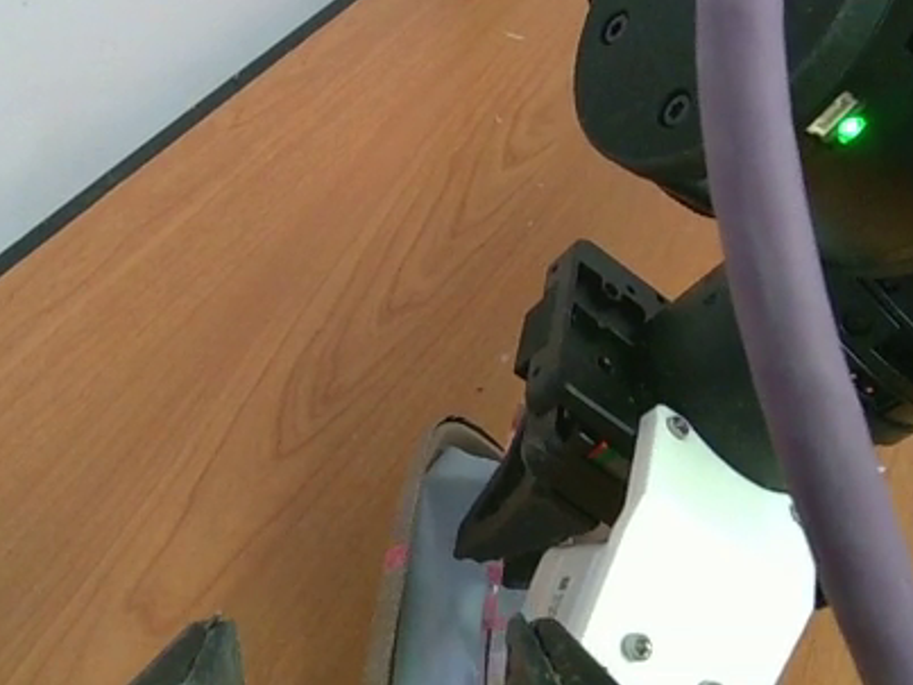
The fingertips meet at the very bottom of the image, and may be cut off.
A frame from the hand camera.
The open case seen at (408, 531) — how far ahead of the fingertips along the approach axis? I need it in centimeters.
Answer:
18.0 centimeters
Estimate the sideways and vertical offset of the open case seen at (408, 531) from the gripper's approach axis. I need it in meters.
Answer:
right 0.014 meters, then down 0.113 meters
